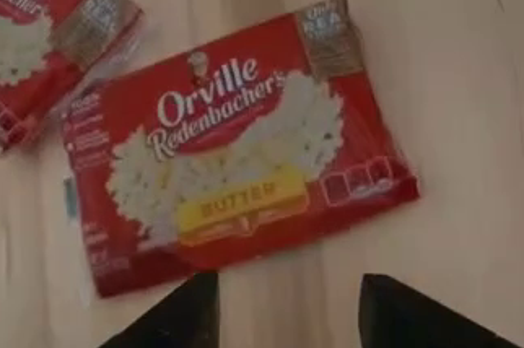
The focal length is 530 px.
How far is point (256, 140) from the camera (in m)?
0.245
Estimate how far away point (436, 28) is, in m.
0.251
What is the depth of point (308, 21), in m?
0.248
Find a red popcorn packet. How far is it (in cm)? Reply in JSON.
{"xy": [236, 158], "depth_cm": 24.6}
